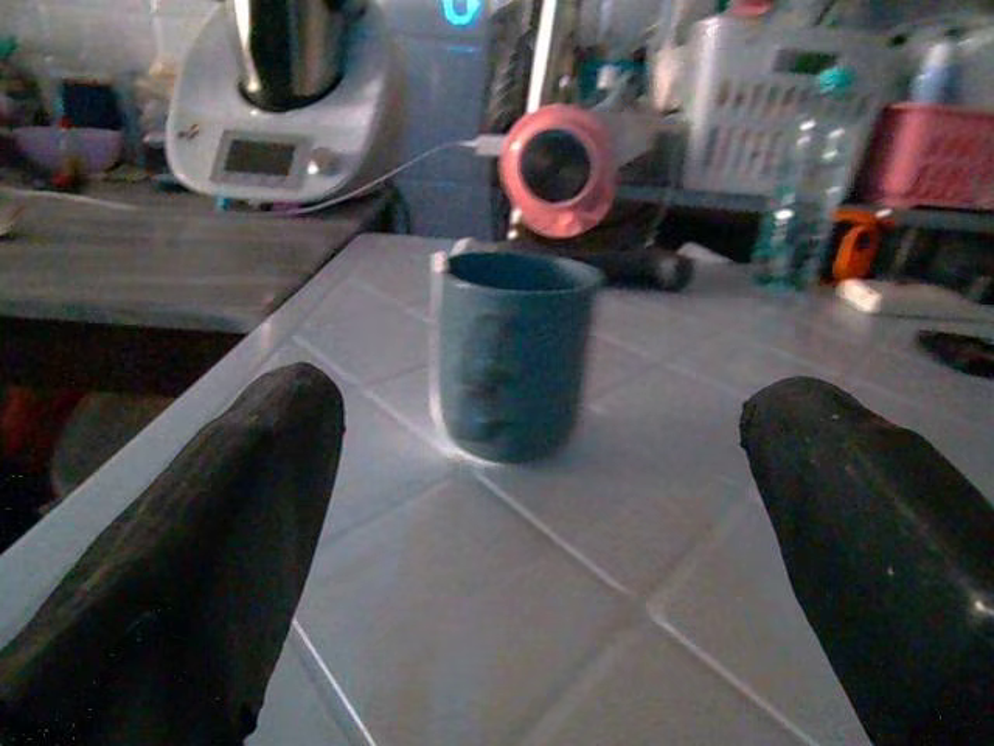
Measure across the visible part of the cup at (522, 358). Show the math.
Physical size ~ 7.2 cm
Edges: (437, 343), (584, 369)
Size in the image = sqrt((584 - 437)**2 + (369 - 343)**2) = 149 px
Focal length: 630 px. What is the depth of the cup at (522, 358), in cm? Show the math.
Depth = focal length * physical size / size in the image = 630 * 7.2 / 149 = 30.4 cm
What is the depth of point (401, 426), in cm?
37.1
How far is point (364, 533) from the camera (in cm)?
28.8
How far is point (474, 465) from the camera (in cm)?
34.3
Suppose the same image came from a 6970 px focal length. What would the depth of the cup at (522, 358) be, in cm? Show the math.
Depth = focal length * physical size / size in the image = 6970 * 7.2 / 149 = 336.8 cm
